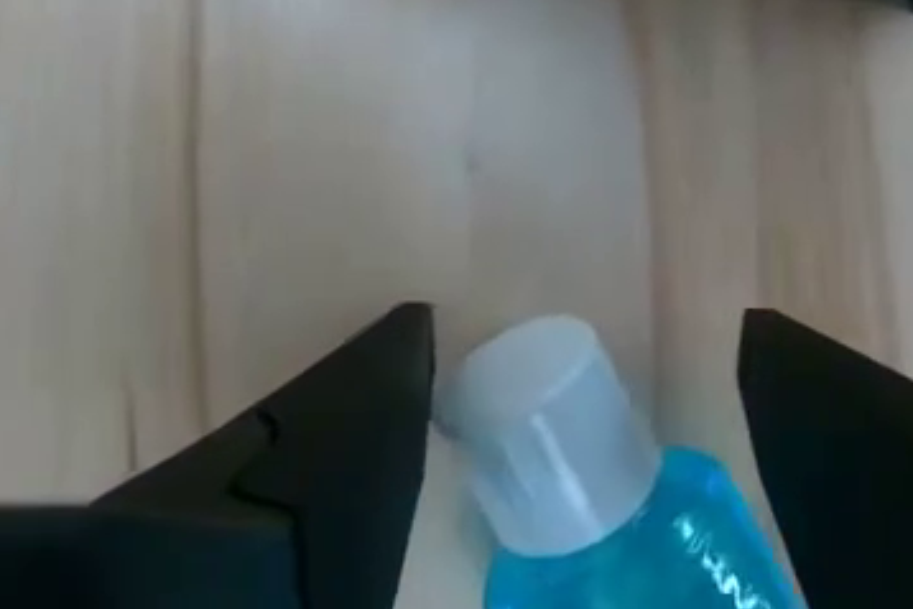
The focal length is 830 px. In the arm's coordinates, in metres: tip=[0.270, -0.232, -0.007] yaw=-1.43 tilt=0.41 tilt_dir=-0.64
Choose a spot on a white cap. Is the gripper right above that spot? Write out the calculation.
White cap: at (539, 414)
Where the gripper would land: (588, 338)
Error right in the image ≈ -0.008 m
Error up in the image ≈ -0.008 m
Image right, in the arm's axes = (cos(yaw), sin(yaw)) = (cos(-1.43), sin(-1.43)) = (0.140, -0.990)
Image up, in the arm's axes = (-sin(yaw), cos(yaw)) = (0.990, 0.140)
Move = error right × image right + error up × image up = -0.008 × (0.140, -0.990) + (-0.008) × (0.990, 0.140) = (-0.009, 0.007) m
Goal = tip + move = (0.270, -0.232) + (-0.009, 0.007) = (0.261, -0.225) m
Distance to move = √((-0.009)² + 0.007²) = 0.011 m
Lined up (within 0.02 m)? 0.011 < 0.02, so yes
